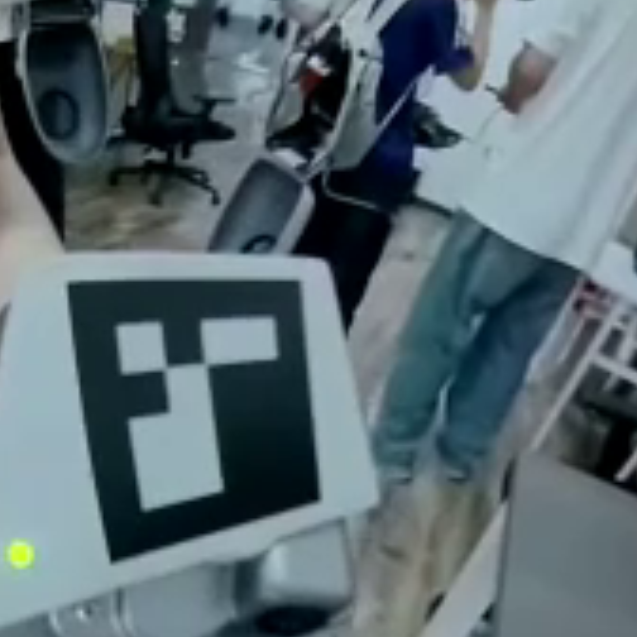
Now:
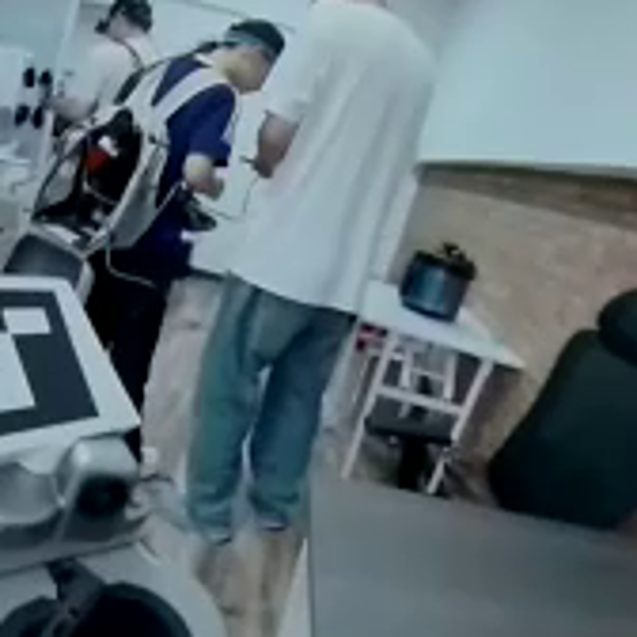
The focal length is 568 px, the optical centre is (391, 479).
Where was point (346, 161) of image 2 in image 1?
[603, 106]
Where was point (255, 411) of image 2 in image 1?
[462, 356]
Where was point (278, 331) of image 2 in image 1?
[501, 279]
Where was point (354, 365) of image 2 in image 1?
[568, 324]
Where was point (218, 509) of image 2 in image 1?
[403, 449]
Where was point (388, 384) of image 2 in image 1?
[604, 353]
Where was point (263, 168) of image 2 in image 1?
[510, 101]
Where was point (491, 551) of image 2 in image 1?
out of view
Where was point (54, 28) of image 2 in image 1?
out of view
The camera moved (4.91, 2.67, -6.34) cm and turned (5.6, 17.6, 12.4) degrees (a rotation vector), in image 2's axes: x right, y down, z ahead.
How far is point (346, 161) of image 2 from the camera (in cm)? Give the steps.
Same point in image 1: (603, 106)
Lens distortion: too large to triangulate
Estimated depth ~ 125.4 cm
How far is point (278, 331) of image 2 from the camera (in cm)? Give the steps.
Same point in image 1: (501, 279)
Lens distortion: too large to triangulate
Estimated depth ~ 148.0 cm
